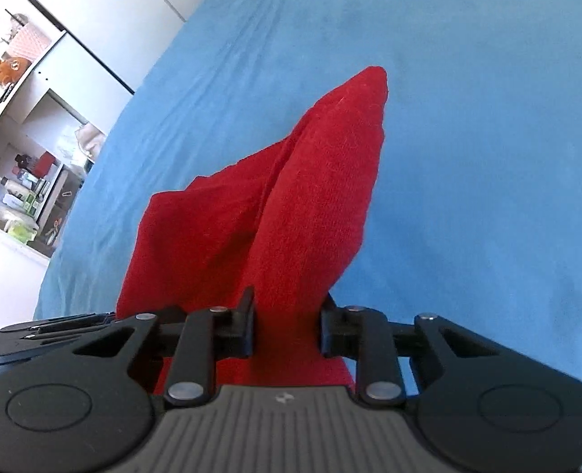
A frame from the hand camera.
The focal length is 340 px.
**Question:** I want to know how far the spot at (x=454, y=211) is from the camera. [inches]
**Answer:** 8.6 in.

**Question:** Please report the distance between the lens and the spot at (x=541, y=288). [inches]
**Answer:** 6.4 in.

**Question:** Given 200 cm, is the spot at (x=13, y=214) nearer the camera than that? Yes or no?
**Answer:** Yes.

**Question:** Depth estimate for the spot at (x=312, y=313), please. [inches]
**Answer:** 4.5 in.

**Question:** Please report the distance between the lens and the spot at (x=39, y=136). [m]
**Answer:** 0.941 m.

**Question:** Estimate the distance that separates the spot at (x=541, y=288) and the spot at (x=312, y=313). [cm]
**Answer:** 15.5 cm.

